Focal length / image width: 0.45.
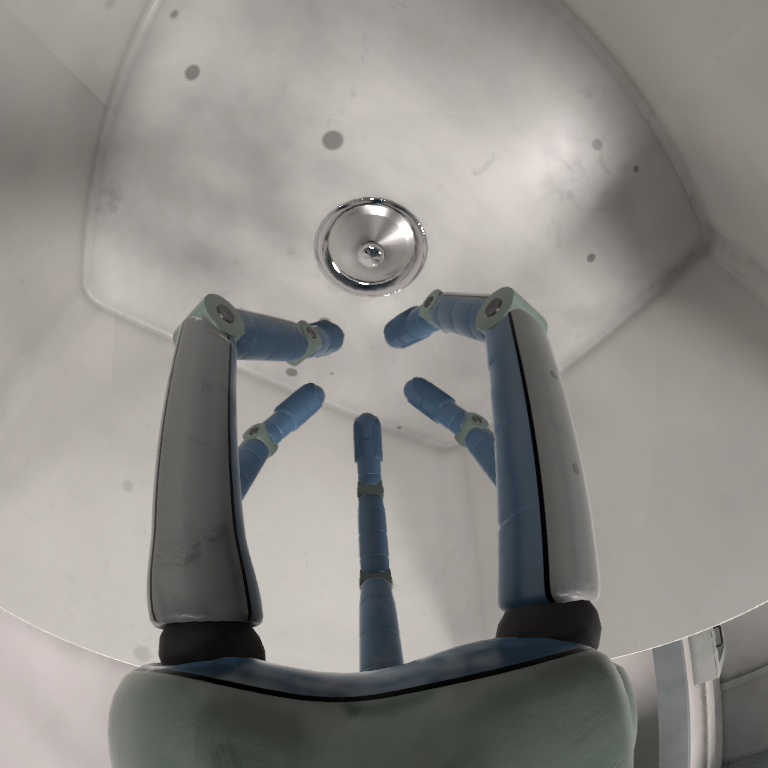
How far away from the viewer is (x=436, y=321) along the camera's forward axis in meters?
0.119

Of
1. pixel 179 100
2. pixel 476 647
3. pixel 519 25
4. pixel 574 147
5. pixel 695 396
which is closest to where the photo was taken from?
pixel 476 647

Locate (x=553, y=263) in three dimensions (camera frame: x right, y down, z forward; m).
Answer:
(0.148, -0.105, 0.266)

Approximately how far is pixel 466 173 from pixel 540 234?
82 mm

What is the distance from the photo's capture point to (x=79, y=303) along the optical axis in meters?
0.255

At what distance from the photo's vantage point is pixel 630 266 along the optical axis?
26.0 cm

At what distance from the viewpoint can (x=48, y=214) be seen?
0.151m

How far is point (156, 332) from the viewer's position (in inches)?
12.19

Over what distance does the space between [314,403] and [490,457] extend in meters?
0.086

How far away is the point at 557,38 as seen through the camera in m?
0.127

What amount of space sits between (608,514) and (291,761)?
0.337 meters

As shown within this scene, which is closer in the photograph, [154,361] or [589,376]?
[154,361]

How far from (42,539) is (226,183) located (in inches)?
12.30

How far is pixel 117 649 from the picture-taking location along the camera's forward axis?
0.485ft

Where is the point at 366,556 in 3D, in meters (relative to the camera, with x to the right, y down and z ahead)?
(-0.008, 0.077, 0.142)

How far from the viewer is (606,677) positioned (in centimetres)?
2.0

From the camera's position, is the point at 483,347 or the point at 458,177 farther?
the point at 483,347

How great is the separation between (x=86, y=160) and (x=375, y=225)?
24.9 centimetres

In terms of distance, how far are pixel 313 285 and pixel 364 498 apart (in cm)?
19.4

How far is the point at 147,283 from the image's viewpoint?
270 mm

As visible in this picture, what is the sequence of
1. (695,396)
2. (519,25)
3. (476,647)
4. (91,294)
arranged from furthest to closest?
(91,294) > (695,396) > (519,25) > (476,647)

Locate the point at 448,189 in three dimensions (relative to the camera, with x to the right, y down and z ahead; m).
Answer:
(0.047, -0.143, 0.224)

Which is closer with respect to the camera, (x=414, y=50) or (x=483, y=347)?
(x=414, y=50)
